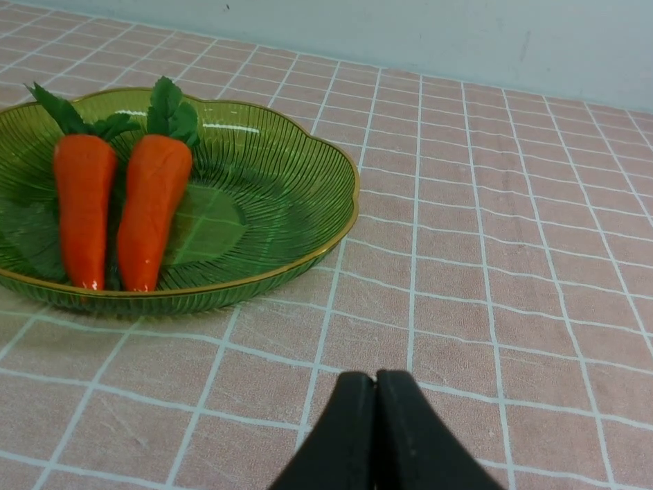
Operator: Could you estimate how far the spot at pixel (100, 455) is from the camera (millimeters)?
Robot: 269 mm.
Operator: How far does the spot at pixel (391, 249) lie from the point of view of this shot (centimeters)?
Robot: 42.5 cm.
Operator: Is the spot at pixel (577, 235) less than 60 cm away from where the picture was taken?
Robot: Yes.
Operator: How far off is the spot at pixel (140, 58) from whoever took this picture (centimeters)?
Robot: 67.8 cm.
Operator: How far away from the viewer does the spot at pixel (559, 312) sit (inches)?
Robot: 15.2 in.
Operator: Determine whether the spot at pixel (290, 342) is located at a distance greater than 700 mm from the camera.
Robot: No.
